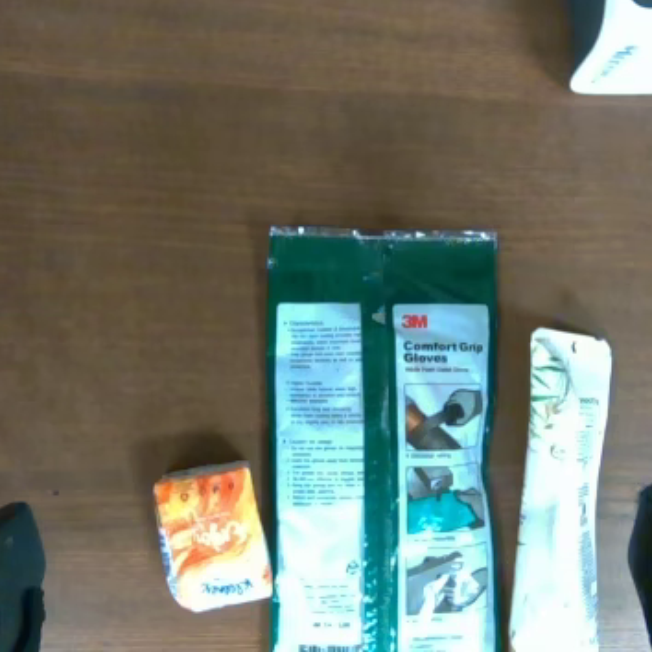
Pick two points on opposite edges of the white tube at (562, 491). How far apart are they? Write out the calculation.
Physical size ≈ 4.5 cm
Opposite edges: (524, 490), (596, 493)
Size in the image = √((596 − 524)² + (493 − 490)²) = 72 px
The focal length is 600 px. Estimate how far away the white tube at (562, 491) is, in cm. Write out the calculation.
Distance from the camera = focal length × physical size ÷ size in the image = 600 × 4.5 ÷ 72 = 37.5 cm
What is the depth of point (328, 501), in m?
0.345
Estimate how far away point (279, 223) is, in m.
0.366
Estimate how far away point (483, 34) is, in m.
0.388
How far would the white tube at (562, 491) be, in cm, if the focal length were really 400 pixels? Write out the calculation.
Distance from the camera = focal length × physical size ÷ size in the image = 400 × 4.5 ÷ 72 = 25.0 cm
